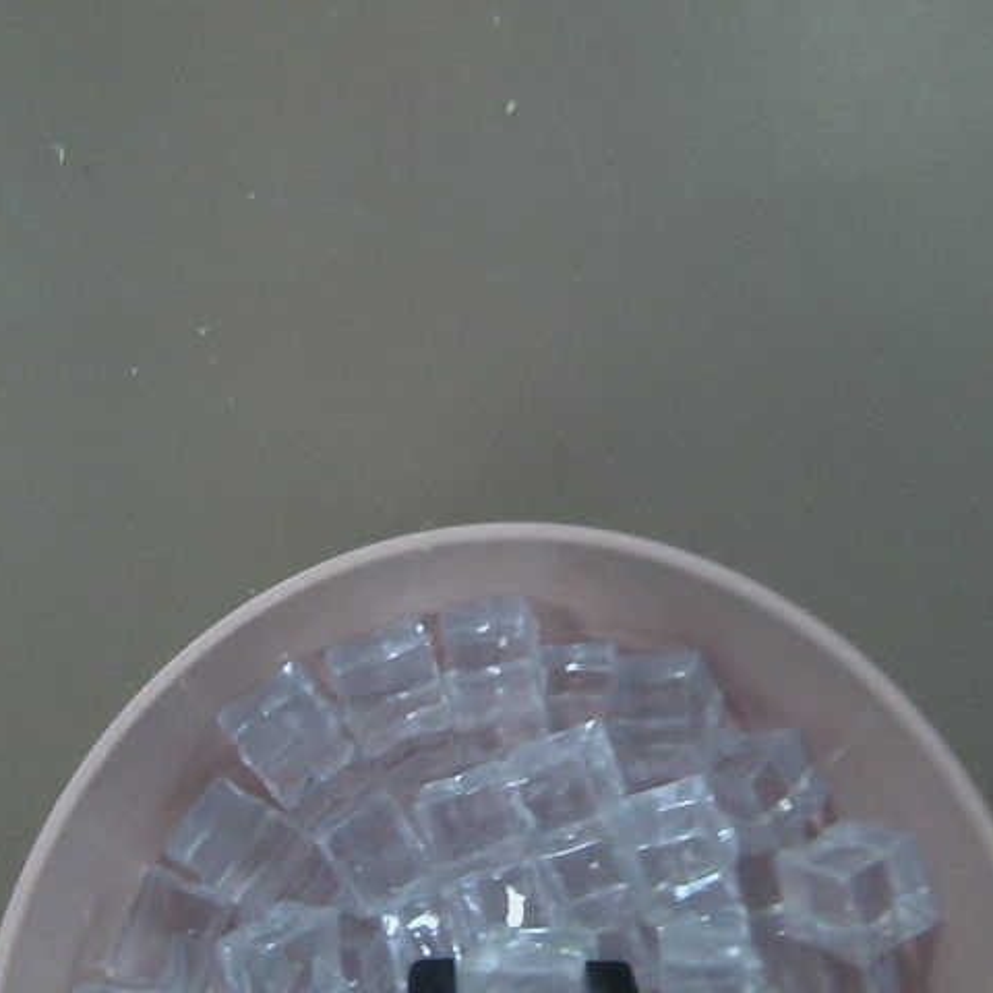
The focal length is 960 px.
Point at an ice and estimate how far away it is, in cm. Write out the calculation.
Pixel: (855, 890)
Edge pixels: (784, 914), (922, 871)
Size in the image = sqrt((922 - 784)^2 + (914 - 871)^2) = 145 px
Actual size: about 3.0 cm
Depth = focal length * actual size / size in the image = 960 * 3.0 / 145 = 19.9 cm
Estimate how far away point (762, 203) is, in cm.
31.1
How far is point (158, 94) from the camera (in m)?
0.329
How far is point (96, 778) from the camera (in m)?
0.186
